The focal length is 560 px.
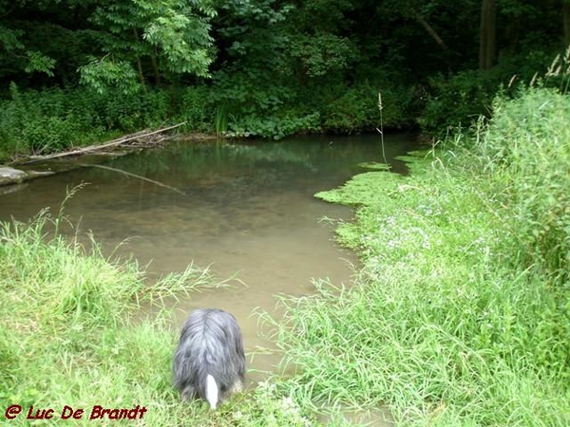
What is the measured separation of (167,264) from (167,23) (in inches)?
216

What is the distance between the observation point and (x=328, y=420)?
8.96ft

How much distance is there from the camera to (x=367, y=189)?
714cm

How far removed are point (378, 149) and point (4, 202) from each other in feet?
20.9

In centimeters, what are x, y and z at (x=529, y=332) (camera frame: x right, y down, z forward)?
(127, 62, 292)

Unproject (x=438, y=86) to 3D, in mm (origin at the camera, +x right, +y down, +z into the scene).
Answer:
(2942, -2432, 10758)

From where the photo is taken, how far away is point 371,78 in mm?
14180

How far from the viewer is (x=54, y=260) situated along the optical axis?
12.7 ft

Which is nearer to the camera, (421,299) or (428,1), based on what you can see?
(421,299)

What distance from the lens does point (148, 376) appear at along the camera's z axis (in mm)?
2881

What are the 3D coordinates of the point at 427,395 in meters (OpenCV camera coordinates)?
(0.71, 0.90, 2.79)

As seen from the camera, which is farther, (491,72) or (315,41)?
(315,41)

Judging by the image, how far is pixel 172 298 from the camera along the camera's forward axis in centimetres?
409

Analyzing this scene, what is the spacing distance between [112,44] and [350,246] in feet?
24.1

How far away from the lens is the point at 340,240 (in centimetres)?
532

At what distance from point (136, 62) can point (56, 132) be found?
11.4 feet

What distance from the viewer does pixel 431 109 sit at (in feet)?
33.8

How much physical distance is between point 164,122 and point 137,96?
0.75m

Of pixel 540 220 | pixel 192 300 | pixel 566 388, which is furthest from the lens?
pixel 192 300

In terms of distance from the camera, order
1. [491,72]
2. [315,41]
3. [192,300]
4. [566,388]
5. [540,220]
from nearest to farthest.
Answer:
[566,388], [540,220], [192,300], [491,72], [315,41]

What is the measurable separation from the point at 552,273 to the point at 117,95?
9511 mm

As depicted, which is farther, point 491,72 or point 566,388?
point 491,72

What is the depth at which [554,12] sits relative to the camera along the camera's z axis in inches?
498
